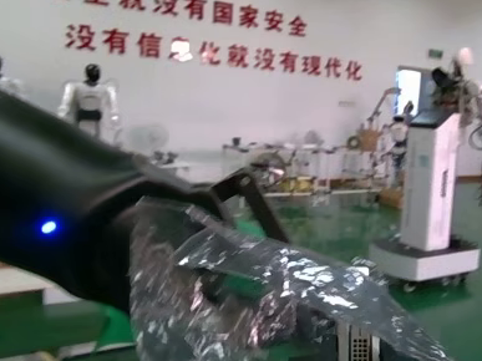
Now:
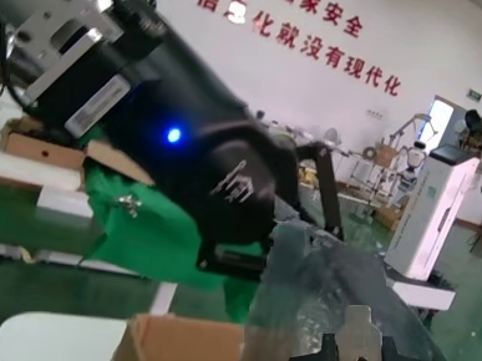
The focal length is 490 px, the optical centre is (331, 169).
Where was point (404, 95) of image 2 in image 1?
[367, 76]
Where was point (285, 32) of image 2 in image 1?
[234, 54]
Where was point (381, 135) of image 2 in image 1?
[359, 121]
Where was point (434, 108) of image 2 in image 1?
[400, 79]
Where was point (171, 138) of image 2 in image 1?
[46, 229]
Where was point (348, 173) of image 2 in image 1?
[338, 169]
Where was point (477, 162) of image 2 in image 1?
[458, 117]
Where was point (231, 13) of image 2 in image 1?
[175, 53]
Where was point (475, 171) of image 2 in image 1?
[458, 126]
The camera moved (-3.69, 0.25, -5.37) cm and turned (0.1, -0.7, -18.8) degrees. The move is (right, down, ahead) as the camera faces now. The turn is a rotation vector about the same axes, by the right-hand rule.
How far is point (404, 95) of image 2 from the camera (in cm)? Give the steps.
In image 1: (367, 76)
Lens distortion: small
With the camera's turn undone = (367, 76) rotated by (-0.1, 0.7, 18.8) degrees = (401, 94)
Shift in x = 401 - 404 = -3 px, too small to triangulate
Estimated depth: about 726.0 cm
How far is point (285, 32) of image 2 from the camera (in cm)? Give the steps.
In image 1: (234, 54)
Lens distortion: small
With the camera's turn undone = (234, 54) rotated by (-0.1, 0.7, 18.8) degrees = (282, 31)
Shift in x = 282 - 285 = -3 px, too small to triangulate
Estimated depth: about 640.6 cm
